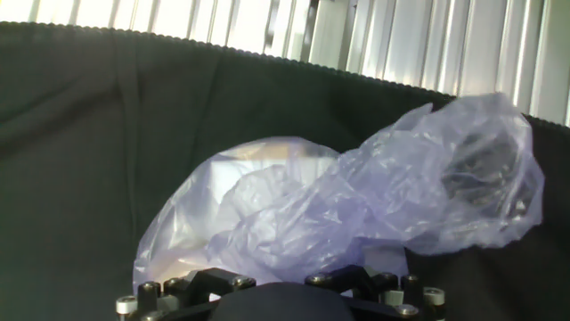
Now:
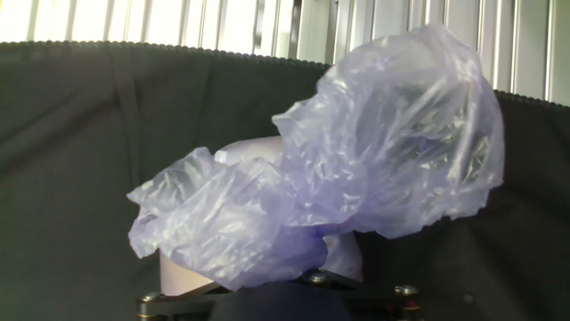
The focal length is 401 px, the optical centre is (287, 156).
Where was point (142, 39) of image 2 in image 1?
[149, 29]
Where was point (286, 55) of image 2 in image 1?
[298, 57]
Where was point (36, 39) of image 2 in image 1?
[38, 21]
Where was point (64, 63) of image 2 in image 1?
[66, 48]
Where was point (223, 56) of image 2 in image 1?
[231, 53]
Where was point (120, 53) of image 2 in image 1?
[125, 42]
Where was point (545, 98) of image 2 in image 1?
[566, 123]
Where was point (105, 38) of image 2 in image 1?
[110, 25]
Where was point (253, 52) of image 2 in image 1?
[263, 51]
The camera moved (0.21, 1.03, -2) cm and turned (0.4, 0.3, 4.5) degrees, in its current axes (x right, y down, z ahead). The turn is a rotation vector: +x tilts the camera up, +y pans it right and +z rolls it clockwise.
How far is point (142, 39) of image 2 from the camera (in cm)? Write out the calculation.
Same point in image 1: (149, 29)
Lens distortion: small
With the camera's turn undone = (149, 29) rotated by (-0.4, -0.3, -4.5) degrees = (138, 43)
Shift in x = 138 - 142 = -4 px, too small to triangulate
Depth: about 43.3 cm
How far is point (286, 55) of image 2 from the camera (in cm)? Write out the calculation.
Same point in image 1: (298, 57)
Lens distortion: small
With the camera's turn undone = (298, 57) rotated by (-0.4, -0.3, -4.5) degrees = (288, 59)
Shift in y = 59 - 55 = 4 px, too small to triangulate
Depth: about 43.7 cm
